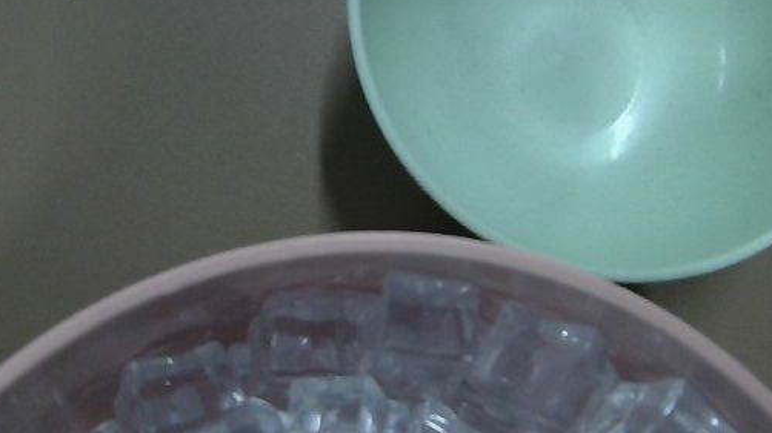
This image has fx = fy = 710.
Prompt: Would a gripper nudging the ice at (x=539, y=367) straight to the image's vertical midline push it right or left?
Response: left

Prompt: Swinging the camera left or right would put the ice closer to the centre of view. Which is it?
Response: right

